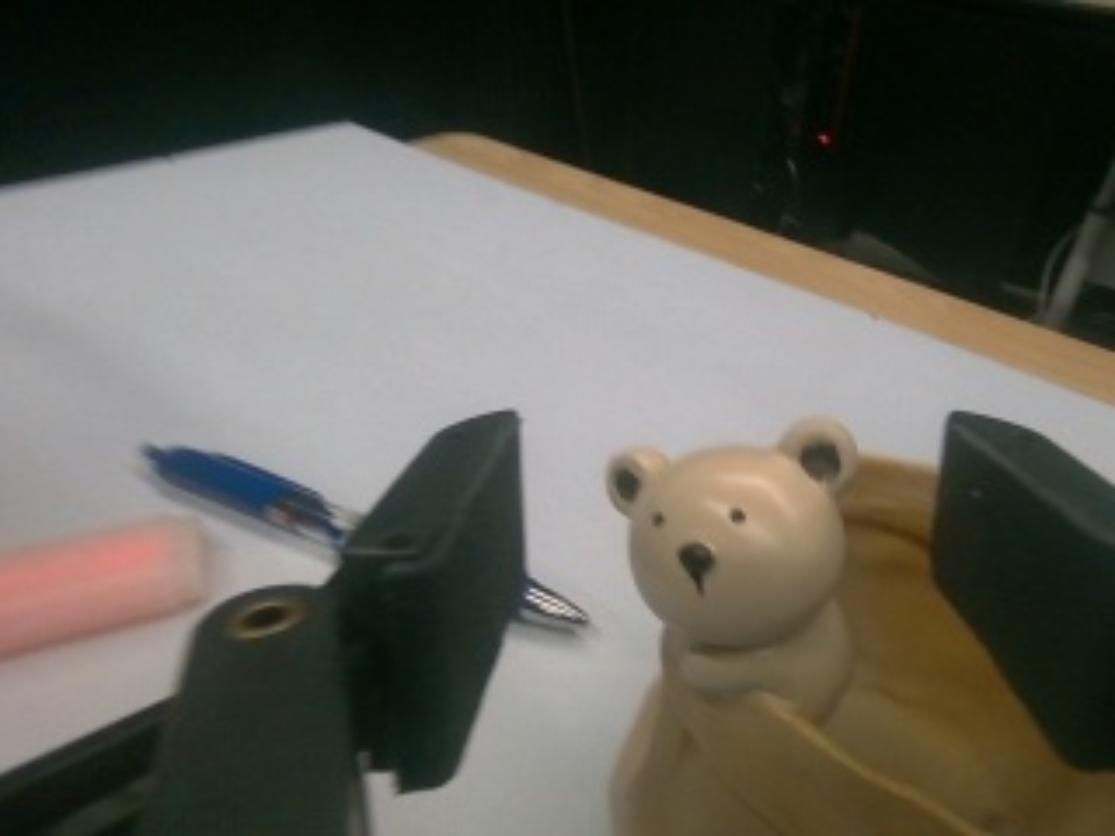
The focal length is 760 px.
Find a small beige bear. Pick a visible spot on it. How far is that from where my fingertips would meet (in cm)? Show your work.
Where the fingertips would meet: at (712, 462), depth ≈ 11.2 cm
Small beige bear: at (729, 510), depth ≈ 8.9 cm
Forward = object depth - fingertip depth = 8.9 - 11.2 = -2.3 cm
Right of the fingertips ≈ 0.0 cm
Down from the fingertips ≈ 0.4 cm
Total distance = √(forward² + right² + down²) = √((-2.3)² + 0.0² + 0.4²) = 2.3 cm
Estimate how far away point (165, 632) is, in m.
0.187
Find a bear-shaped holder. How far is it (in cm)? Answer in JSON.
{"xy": [911, 754], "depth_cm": 15.4}
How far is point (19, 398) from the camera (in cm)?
25.6
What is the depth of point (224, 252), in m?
0.356
